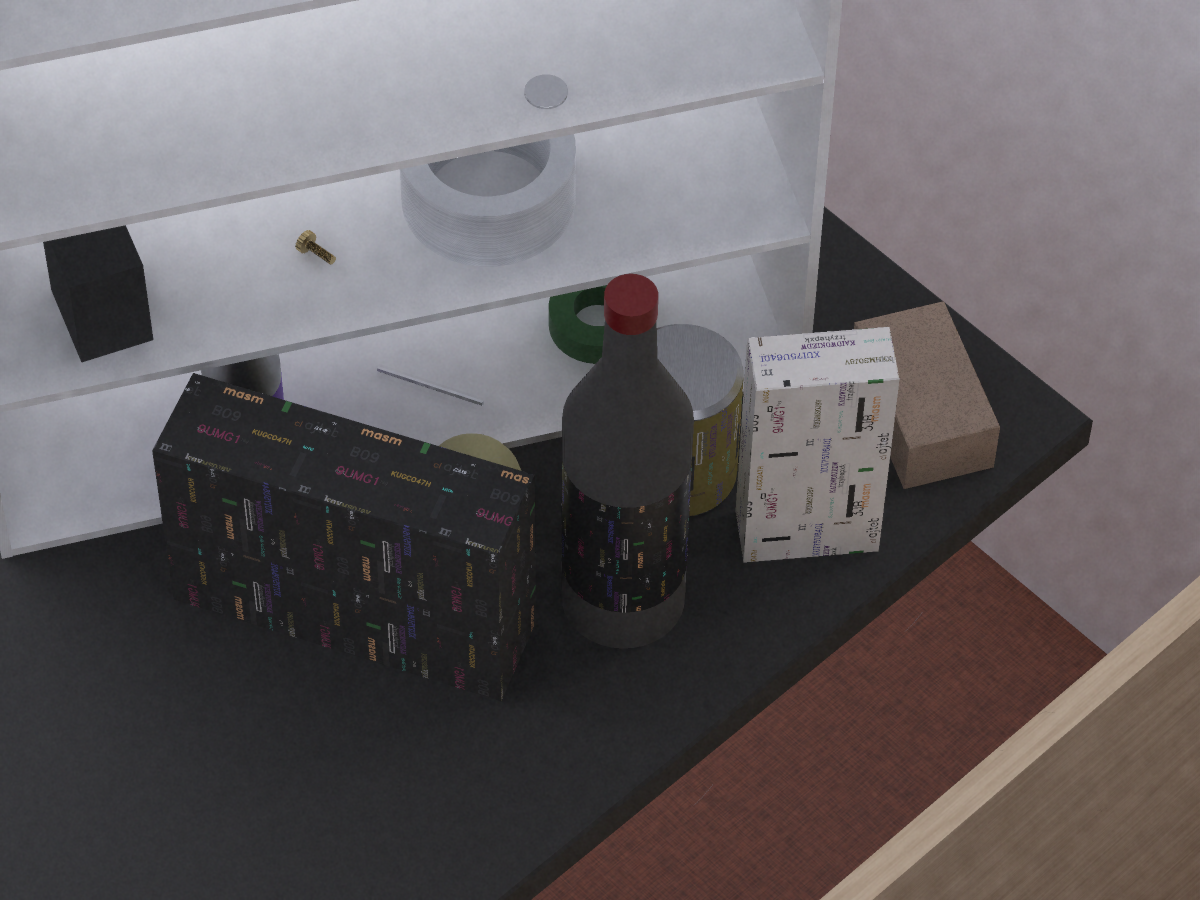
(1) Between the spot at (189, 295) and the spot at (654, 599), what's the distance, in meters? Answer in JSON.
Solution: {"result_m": 0.33}
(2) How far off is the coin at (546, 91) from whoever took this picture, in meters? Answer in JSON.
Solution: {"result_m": 2.21}
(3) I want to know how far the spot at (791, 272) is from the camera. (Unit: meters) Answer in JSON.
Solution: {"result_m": 2.41}
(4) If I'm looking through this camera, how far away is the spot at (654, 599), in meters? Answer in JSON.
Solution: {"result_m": 2.31}
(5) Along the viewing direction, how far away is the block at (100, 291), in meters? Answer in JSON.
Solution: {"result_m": 2.24}
